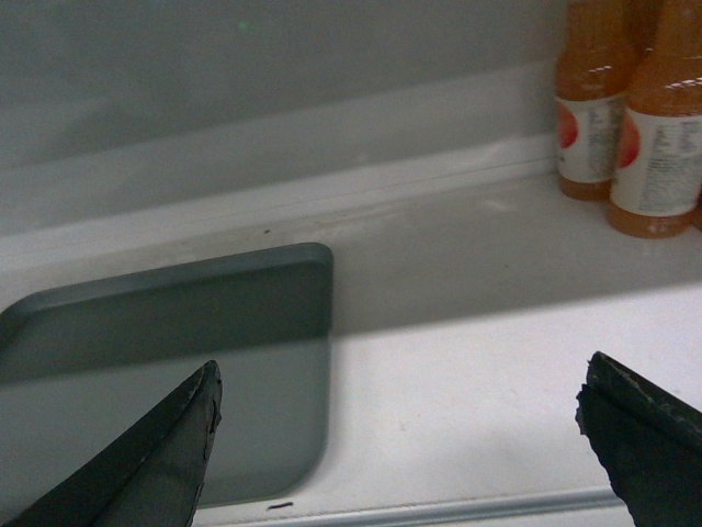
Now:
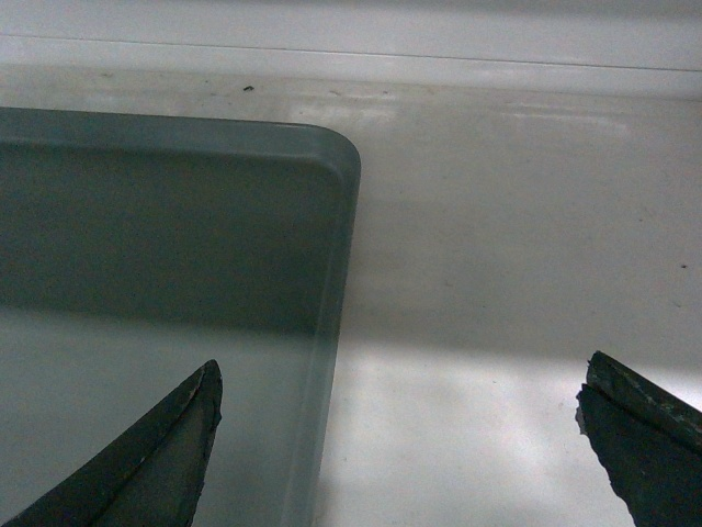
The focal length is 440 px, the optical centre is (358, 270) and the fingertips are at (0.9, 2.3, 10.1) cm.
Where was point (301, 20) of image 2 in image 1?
[292, 187]
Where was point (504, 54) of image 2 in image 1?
[417, 177]
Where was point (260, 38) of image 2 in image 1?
[269, 203]
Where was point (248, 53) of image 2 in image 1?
[264, 212]
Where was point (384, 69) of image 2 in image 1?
[342, 202]
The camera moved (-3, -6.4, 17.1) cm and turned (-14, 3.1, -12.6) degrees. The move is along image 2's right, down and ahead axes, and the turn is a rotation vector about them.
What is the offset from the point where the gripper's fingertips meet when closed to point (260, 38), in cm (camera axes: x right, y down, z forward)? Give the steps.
Same point in image 1: (269, 203)
Lens distortion: small
Without the rotation = (269, 203) rotated by (14, -3.1, 12.6) degrees = (267, 63)
Disparity in y = 63 − 38 = 25 px
Pixels from centre = 63 − 270 = -207 px
Depth = (focal length × move down − pixels from centre × move ahead) ÷ disparity = (440 × (-6.4) − (-207) × 17.1) ÷ 25 = (-2816 − (-3539.7)) ÷ 25 = 723.7 ÷ 25 = 28.9 cm
Right of the camera = (x − centre x) × depth ÷ focal length = (260 − 358) × 28.9 ÷ 440 = -6.4 cm
Down from the camera = (y − centre y) × depth ÷ focal length = (38 − 270) × 28.9 ÷ 440 = -15.2 cm
Offset = (right, down, depth) − fingertips = (-6.4, -15.2, 28.9) − (0.9, 2.3, 10.1) = (-7.3, -17.5, 18.8) cm
Between the fingers? no
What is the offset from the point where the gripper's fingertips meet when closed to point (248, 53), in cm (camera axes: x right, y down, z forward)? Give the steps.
Same point in image 1: (264, 212)
Lens distortion: small
Without the rotation = (264, 212) rotated by (14, -3.1, 12.6) degrees = (260, 72)
Disparity in y = 72 − 53 = 19 px
Pixels from centre = 72 − 270 = -198 px
Depth = (focal length × move down − pixels from centre × move ahead) ÷ disparity = (440 × (-6.4) − (-198) × 17.1) ÷ 19 = (-2816 − (-3385.8)) ÷ 19 = 569.8 ÷ 19 = 30.0 cm
Right of the camera = (x − centre x) × depth ÷ focal length = (248 − 358) × 30.0 ÷ 440 = -7.5 cm
Down from the camera = (y − centre y) × depth ÷ focal length = (53 − 270) × 30.0 ÷ 440 = -14.8 cm
Offset = (right, down, depth) − fingertips = (-7.5, -14.8, 30.0) − (0.9, 2.3, 10.1) = (-8.4, -17.1, 19.9) cm
Between the fingers? no
